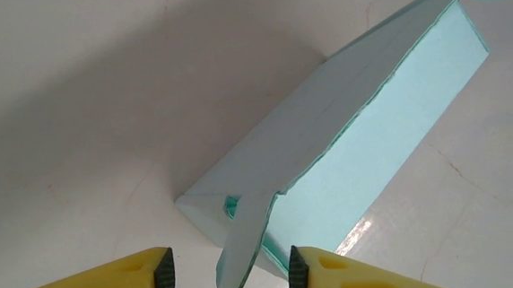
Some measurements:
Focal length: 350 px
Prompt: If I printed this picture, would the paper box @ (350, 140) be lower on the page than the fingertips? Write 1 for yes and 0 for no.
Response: 0.

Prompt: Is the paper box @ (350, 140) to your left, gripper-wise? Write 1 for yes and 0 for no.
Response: 0

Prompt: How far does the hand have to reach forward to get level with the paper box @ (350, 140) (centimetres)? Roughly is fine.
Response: Approx. 6 centimetres.

